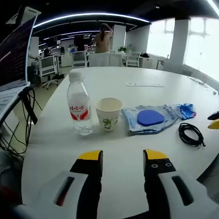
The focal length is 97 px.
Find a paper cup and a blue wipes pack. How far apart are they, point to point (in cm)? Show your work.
Paper cup: at (108, 113), depth ≈ 23.3 cm
Blue wipes pack: at (184, 110), depth ≈ 39.0 cm
Difference across the image ≈ 32.2 cm
Depth difference = 39.0 - 23.3 = 15.7 cm
Straight-line distance = sqrt(difference across the image^2 + depth difference^2) = sqrt(32.2^2 + 15.7^2) = 35.8 cm
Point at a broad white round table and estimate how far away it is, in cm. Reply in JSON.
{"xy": [125, 150], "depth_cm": 23.2}
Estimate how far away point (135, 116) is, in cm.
33.1
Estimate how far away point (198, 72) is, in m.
1.917
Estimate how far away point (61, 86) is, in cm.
51.7
